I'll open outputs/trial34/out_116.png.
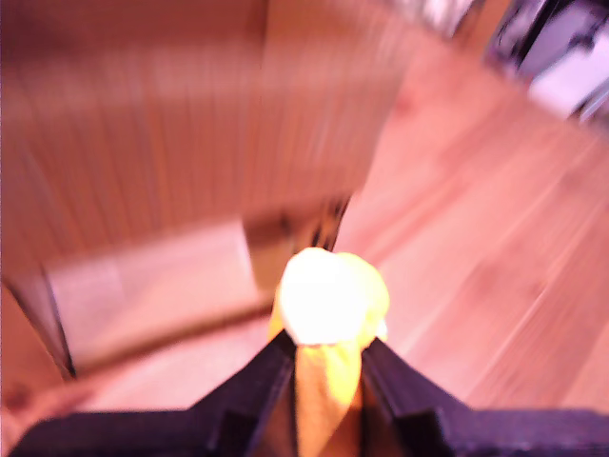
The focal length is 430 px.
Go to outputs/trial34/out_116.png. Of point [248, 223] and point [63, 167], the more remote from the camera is point [248, 223].
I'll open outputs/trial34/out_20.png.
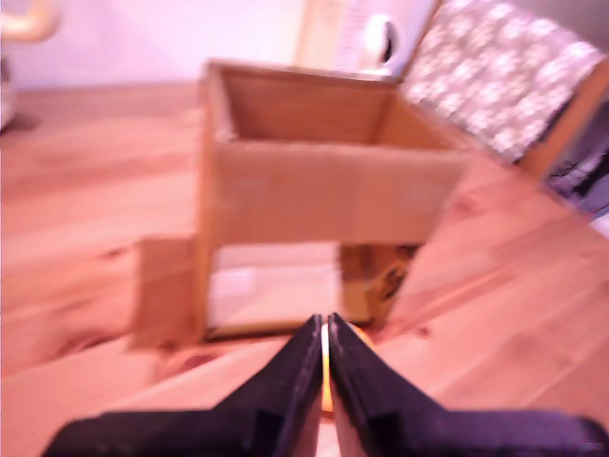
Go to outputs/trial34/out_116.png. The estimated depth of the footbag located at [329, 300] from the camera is 4 inches.
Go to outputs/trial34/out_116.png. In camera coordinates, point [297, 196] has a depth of 8 inches.
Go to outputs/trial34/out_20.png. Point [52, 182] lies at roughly 17 inches from the camera.
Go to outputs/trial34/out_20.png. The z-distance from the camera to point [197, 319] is 13 inches.
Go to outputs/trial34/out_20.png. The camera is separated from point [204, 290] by 12 inches.
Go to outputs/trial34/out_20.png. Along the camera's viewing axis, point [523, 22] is 26 inches out.
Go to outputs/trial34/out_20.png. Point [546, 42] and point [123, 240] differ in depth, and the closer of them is point [123, 240].
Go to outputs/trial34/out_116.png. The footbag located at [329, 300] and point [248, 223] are 4 inches apart.
